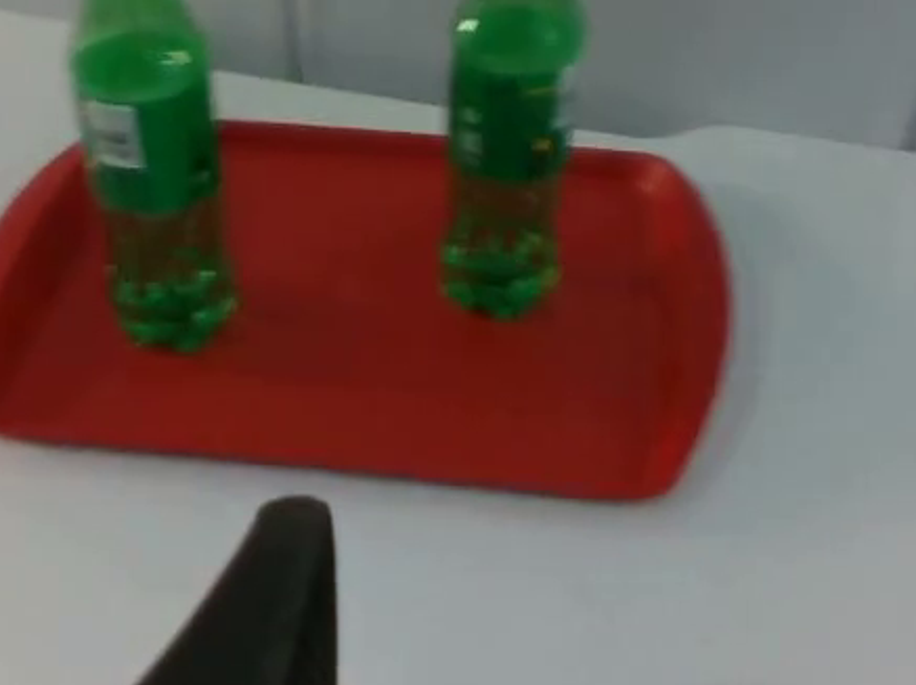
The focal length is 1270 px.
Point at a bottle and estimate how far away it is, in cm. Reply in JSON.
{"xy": [139, 49], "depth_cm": 54.2}
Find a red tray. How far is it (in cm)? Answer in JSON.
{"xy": [344, 365], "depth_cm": 63.6}
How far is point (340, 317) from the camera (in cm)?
66.3
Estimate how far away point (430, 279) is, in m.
0.684
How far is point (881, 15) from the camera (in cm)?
71.2
